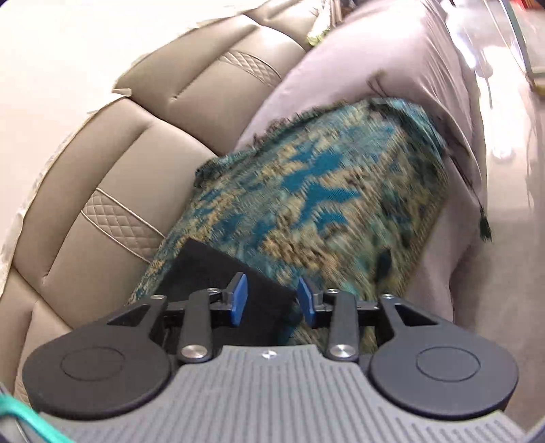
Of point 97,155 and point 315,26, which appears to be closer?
point 97,155

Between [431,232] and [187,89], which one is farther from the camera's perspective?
[187,89]

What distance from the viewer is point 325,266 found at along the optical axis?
0.178 meters

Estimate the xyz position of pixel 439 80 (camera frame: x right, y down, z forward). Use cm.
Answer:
(28.5, -22.4, 30.8)

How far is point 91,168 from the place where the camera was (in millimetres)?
539

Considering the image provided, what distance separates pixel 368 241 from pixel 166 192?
53.0cm

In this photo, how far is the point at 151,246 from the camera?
550 millimetres

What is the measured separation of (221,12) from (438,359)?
1.186m

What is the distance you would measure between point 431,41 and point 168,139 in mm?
683

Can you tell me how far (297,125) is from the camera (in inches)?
15.37

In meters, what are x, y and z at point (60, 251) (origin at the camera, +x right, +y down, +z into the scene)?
(-0.535, 0.093, 0.482)

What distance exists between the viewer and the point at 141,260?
538 millimetres

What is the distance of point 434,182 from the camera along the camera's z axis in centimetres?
20.7

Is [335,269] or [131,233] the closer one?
[335,269]

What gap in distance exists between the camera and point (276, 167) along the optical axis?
32.2 cm

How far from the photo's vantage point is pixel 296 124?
1.284 feet

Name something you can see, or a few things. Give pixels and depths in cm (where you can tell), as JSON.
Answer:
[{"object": "pants", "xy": [218, 273]}, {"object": "grey cover", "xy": [375, 61], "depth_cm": 34.0}]

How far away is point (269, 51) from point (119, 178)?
670 millimetres
